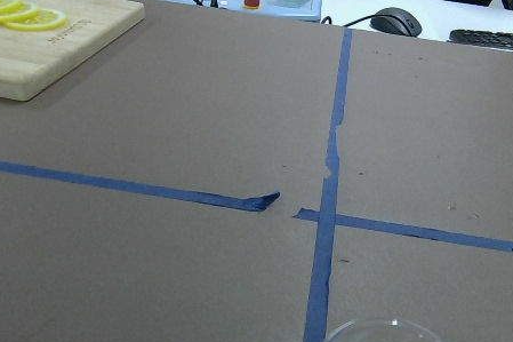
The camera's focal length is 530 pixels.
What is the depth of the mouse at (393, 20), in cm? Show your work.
Physical span ≈ 8.9 cm
Edge pixels: (373, 17), (419, 24)
Span in the image = √((419 - 373)² + (24 - 17)²) = 47 px
Distance = focal length · physical span / span in the image = 530 · 8.9 / 47 = 100.4 cm
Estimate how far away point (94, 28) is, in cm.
50.6
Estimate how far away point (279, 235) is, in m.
0.31
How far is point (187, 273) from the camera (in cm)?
27.3
